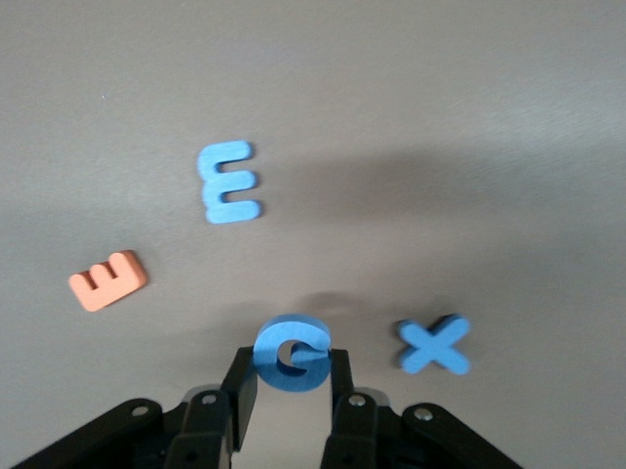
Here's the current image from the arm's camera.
1. ok so the spot at column 552, row 52 and the spot at column 554, row 455, which one is further away from the camera in this shot
The spot at column 554, row 455
2. What is the depth value of the spot at column 495, row 355? A rough figure will do.
19 cm
3. What is the direct line distance between the spot at column 480, row 72 and the spot at column 62, row 82? A rough figure will do.
19 cm
